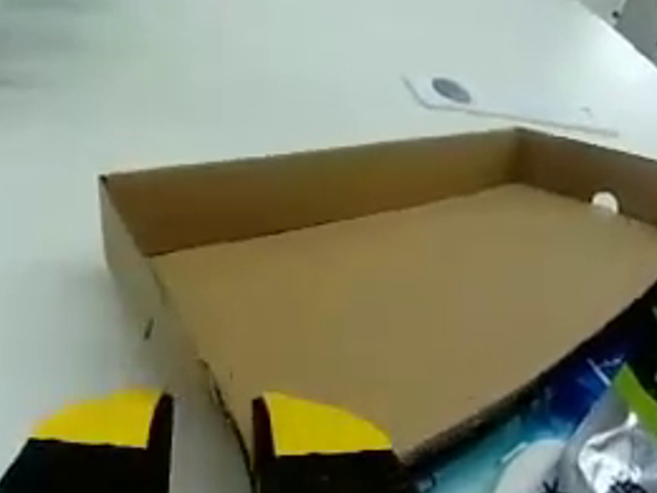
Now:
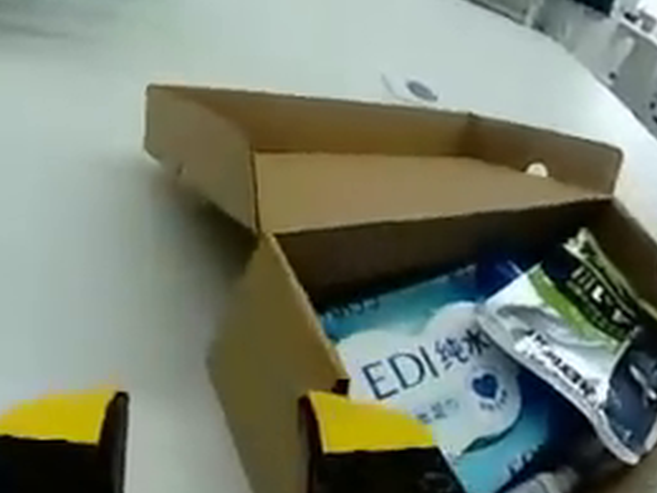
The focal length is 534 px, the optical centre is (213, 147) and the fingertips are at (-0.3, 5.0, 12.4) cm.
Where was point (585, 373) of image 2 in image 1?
out of view
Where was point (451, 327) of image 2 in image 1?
[524, 485]
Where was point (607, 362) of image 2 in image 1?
out of view
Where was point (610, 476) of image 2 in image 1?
out of view
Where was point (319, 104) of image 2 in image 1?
[330, 161]
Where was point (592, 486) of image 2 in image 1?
out of view
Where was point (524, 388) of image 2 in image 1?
out of view
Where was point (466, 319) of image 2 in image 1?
[542, 469]
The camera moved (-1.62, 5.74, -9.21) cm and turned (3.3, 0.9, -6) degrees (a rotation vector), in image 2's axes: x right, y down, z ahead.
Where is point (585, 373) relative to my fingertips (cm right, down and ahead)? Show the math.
In image 1: out of view, so can't triangulate
Estimated depth ≈ 19.5 cm
Right of the camera ≈ 18.0 cm
Down from the camera ≈ 10.9 cm
From the fingertips = (right, down, depth) - fingertips = (18.0, 10.9, 19.5) - (-0.3, 5.0, 12.4) = (18.3, 5.9, 7.1) cm
Between the fingers? no
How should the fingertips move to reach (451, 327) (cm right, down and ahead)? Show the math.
In image 1: (524, 485)
Lens distortion: too large to triangulate
Estimated depth ≈ 23.1 cm
Right of the camera ≈ 11.5 cm
Down from the camera ≈ 8.7 cm
From the fingertips = (right, down, depth) - fingertips = (11.5, 8.7, 23.1) - (-0.3, 5.0, 12.4) = (11.8, 3.7, 10.7) cm
Between the fingers? no
